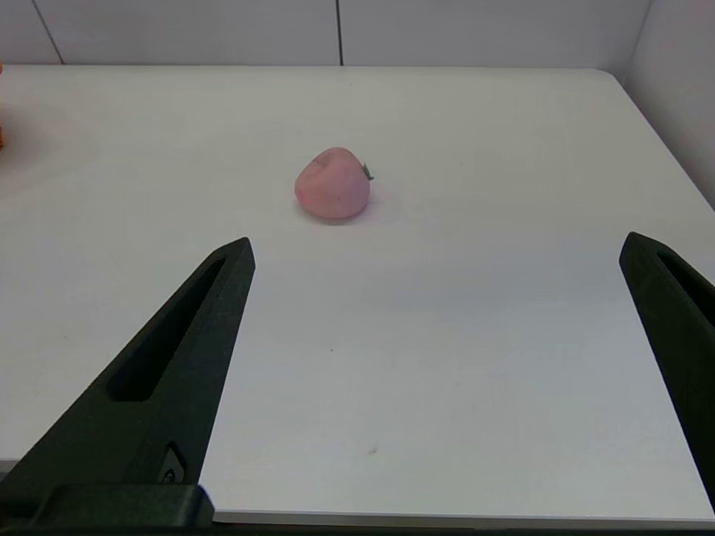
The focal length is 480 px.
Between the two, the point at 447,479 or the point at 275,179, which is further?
the point at 275,179

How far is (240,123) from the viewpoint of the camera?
0.568m

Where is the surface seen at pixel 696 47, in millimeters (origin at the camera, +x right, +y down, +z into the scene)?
(367, -240, 494)

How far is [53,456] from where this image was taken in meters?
0.068

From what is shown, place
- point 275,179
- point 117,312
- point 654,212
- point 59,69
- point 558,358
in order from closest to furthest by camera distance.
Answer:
1. point 558,358
2. point 117,312
3. point 654,212
4. point 275,179
5. point 59,69

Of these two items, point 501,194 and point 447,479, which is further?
point 501,194

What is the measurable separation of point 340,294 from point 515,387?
0.138 metres

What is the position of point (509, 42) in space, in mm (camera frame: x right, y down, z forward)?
(209, -310, 645)

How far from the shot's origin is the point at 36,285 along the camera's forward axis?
377 millimetres

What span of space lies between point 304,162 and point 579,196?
0.883 feet

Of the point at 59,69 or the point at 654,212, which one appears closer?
the point at 654,212

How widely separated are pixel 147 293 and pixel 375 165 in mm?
243

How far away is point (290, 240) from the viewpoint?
0.402 m

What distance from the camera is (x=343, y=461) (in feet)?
0.845

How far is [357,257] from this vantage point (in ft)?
1.253

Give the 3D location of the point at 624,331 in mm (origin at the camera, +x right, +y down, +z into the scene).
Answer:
(180, 43, 311)

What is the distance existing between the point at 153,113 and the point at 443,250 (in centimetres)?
41.8

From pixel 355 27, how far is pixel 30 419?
58.3cm

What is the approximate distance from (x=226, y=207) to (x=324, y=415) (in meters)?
0.236

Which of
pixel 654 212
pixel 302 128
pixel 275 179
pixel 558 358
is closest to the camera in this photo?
pixel 558 358

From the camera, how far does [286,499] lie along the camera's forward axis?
244 mm

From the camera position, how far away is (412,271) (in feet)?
1.198

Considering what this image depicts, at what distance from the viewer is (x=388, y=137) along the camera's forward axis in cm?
52.9
